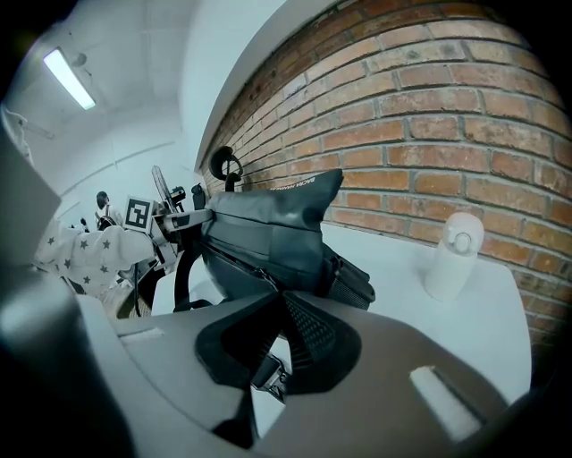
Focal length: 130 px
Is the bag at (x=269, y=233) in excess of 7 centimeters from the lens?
Yes.
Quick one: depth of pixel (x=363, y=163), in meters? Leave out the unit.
0.306
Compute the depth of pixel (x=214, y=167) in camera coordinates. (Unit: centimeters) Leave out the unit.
54.5
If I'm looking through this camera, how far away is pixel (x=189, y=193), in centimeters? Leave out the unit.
218.0
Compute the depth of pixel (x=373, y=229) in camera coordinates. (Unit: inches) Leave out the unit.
14.1
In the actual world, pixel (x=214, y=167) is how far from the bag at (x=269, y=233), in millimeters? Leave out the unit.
575
